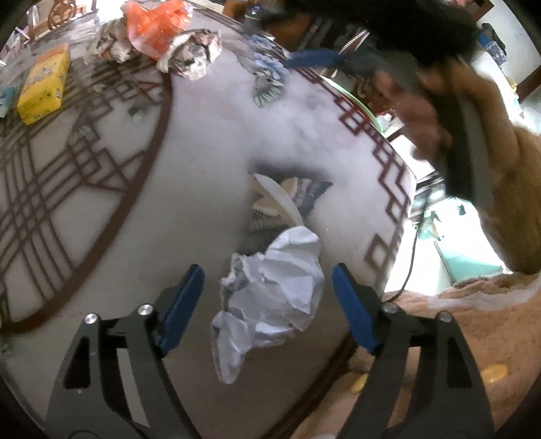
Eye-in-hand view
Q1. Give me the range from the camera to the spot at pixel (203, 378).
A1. 11.3 cm

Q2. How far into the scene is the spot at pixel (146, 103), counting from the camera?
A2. 16.1 cm

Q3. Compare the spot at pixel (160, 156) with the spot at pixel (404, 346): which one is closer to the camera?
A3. the spot at pixel (404, 346)

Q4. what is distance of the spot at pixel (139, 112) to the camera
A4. 15.5 cm

